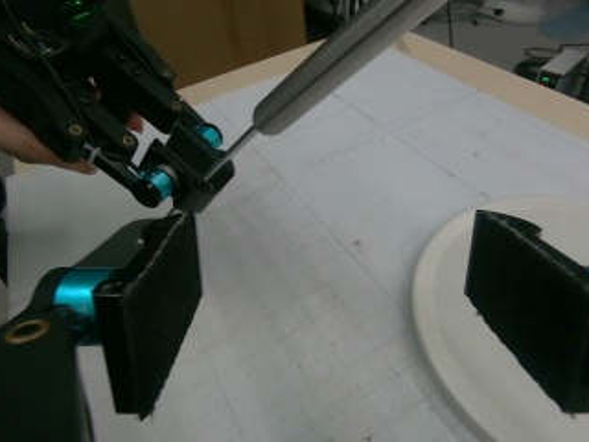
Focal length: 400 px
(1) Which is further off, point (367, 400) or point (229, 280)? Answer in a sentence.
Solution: Point (229, 280) is more distant.
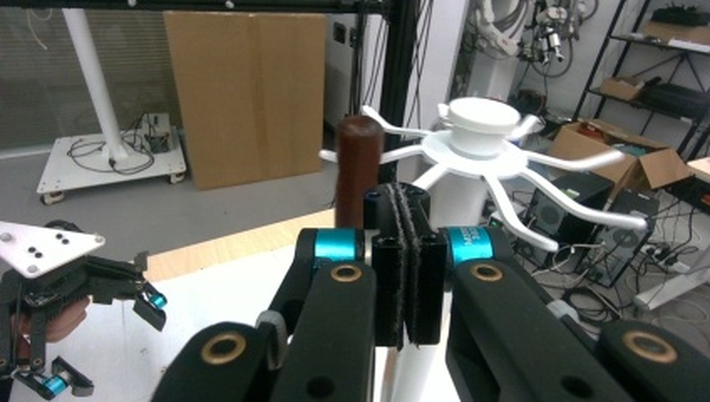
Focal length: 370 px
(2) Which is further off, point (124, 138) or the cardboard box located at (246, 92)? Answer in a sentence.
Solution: Point (124, 138) is more distant.
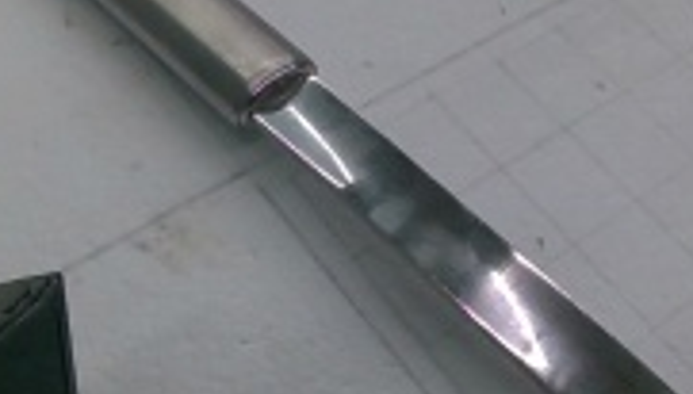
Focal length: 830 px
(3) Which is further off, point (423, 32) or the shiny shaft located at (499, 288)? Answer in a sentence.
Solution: Point (423, 32) is more distant.
